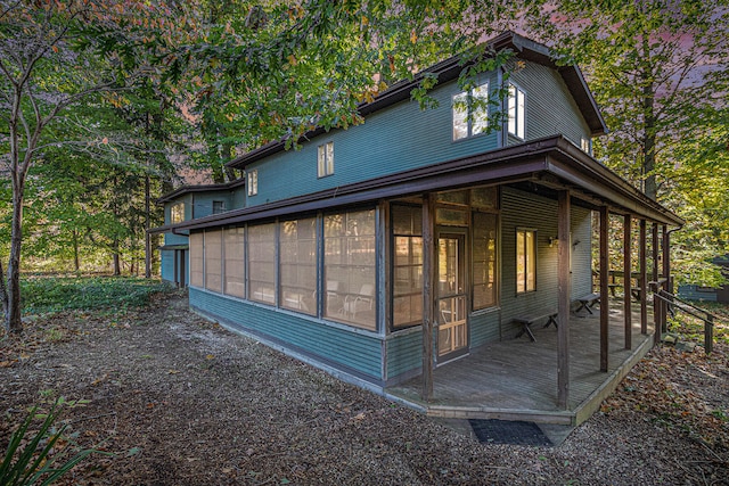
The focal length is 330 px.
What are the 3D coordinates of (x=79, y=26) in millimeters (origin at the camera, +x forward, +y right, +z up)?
(6457, -5511, 4180)

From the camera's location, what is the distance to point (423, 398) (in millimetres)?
4398

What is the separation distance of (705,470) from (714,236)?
44.9 ft

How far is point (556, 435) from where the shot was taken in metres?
3.73

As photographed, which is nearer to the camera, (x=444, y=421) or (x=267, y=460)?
(x=267, y=460)

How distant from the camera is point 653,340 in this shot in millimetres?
7398

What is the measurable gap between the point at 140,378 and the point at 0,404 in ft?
5.10

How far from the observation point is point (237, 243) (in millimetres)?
8625

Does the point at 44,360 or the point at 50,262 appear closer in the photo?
the point at 44,360

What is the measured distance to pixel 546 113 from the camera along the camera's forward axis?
7.98 metres

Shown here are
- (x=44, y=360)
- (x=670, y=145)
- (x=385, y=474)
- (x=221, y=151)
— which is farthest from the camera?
(x=221, y=151)

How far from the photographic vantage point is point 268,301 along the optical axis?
7449 millimetres

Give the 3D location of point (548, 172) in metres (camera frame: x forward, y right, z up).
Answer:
(3.42, 1.88, 0.72)

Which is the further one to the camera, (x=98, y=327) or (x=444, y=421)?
(x=98, y=327)

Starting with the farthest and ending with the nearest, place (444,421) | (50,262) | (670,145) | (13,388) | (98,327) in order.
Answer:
(50,262) → (670,145) → (98,327) → (13,388) → (444,421)

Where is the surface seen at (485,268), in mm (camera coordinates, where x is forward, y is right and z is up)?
(6535, 2371, -490)

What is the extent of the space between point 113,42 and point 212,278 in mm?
7518

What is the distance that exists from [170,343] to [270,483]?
225 inches

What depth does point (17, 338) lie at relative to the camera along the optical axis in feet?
23.7

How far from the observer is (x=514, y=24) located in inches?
315

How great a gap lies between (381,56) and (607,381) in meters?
5.75

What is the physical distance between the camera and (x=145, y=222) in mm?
20188

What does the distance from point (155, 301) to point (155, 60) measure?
1151 centimetres
